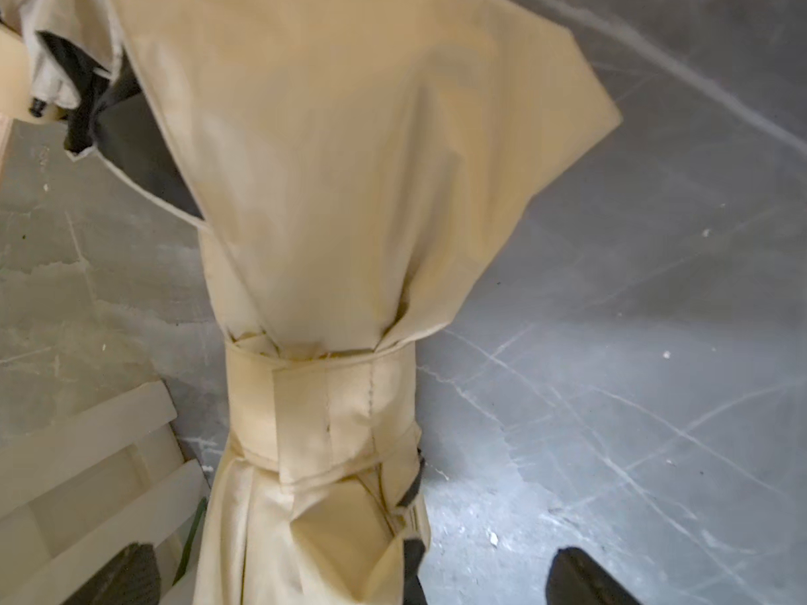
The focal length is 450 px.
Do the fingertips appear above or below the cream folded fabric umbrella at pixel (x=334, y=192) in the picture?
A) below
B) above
A
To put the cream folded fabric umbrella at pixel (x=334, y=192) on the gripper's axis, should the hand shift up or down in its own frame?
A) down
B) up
B
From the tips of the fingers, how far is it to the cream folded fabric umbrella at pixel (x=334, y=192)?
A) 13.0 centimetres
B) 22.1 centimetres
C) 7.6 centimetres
C
